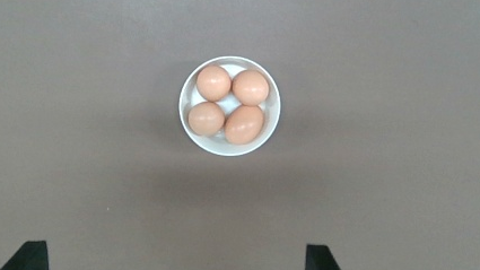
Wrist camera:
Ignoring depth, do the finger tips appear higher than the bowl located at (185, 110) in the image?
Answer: No.
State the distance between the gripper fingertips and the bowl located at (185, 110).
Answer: 36.5 centimetres.
